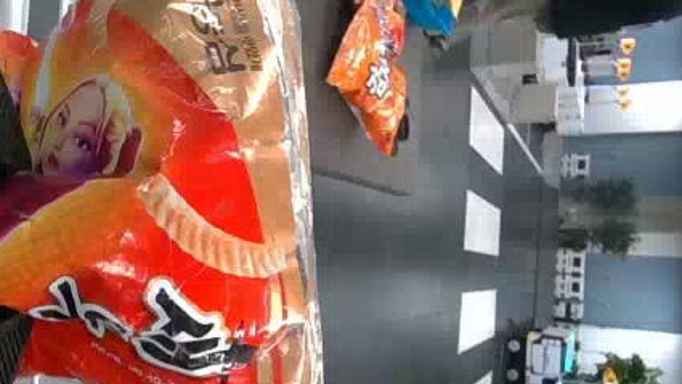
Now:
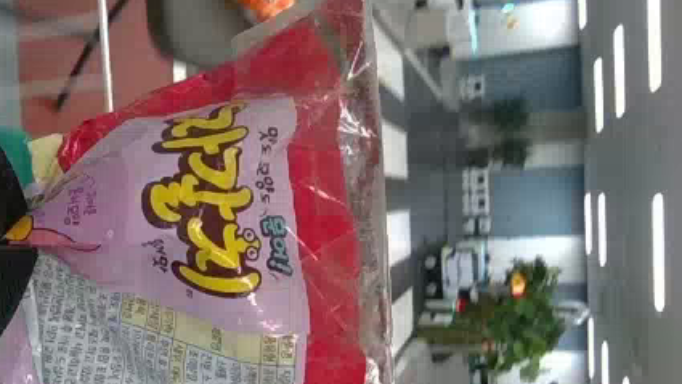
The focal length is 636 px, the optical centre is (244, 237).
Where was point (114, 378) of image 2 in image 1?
out of view
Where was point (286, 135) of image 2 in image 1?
moved
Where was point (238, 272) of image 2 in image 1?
out of view
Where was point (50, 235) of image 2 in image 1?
out of view
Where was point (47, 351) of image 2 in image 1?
out of view
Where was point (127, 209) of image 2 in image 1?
out of view
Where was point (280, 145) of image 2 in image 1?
moved
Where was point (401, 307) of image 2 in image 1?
out of view
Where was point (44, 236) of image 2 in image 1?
out of view
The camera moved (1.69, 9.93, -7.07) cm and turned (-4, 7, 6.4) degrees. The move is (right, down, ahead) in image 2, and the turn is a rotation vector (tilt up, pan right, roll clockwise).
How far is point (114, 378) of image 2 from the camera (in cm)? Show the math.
Match in image 1: out of view, so can't triangulate
Depth: about 16.9 cm
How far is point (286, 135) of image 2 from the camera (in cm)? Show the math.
Match in image 1: it moved, so can't triangulate
Depth: about 15.9 cm
